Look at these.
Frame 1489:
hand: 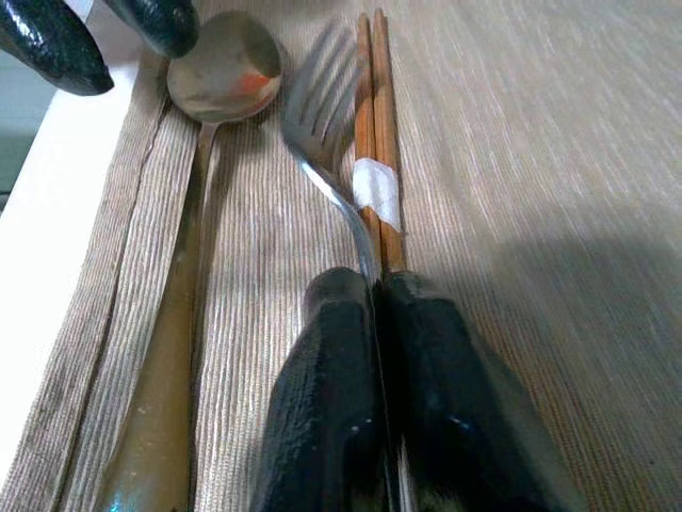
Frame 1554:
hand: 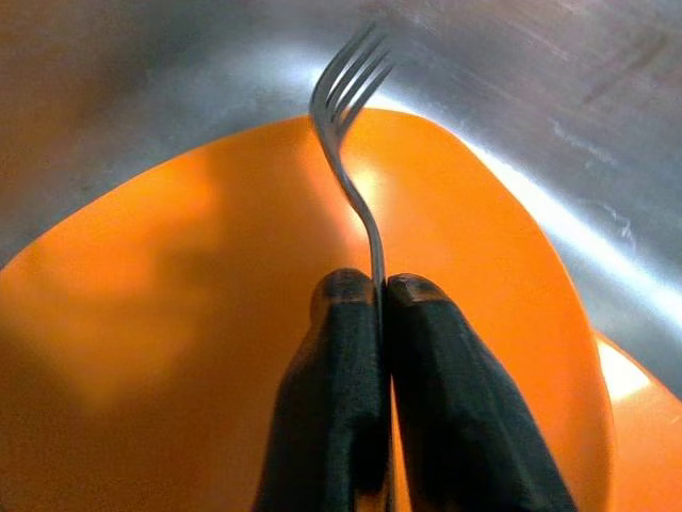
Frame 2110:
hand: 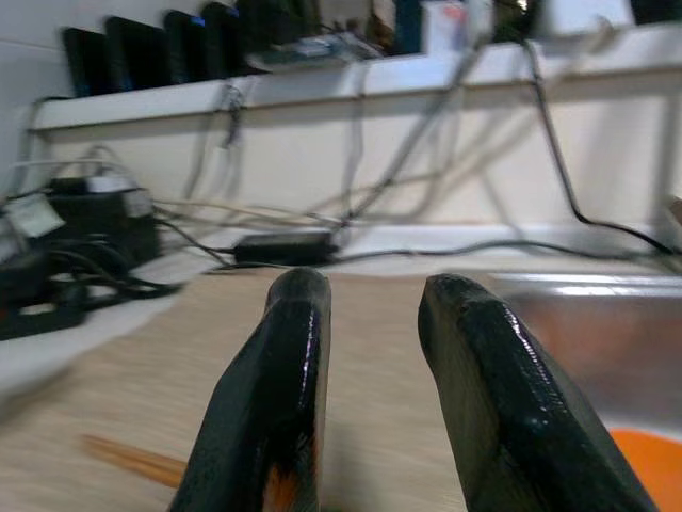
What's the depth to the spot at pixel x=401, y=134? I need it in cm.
51

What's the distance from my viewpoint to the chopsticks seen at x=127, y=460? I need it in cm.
22

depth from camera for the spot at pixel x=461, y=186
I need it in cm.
51

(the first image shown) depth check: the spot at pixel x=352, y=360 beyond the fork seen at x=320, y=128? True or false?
false

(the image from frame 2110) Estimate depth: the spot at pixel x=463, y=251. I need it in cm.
49

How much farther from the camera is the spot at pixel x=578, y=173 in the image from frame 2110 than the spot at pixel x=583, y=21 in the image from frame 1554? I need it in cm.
28

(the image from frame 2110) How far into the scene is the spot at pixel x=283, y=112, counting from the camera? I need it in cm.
54

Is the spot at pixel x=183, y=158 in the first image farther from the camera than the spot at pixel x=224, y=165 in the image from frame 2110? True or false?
false

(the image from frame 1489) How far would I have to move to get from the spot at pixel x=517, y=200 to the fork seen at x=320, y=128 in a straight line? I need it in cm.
7

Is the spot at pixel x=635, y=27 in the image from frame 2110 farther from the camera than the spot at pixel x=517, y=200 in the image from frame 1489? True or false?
true

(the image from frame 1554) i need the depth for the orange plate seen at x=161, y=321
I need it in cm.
12

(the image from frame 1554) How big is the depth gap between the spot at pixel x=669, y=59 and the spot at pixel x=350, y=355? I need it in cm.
12

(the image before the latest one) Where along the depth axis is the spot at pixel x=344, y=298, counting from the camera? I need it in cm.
8

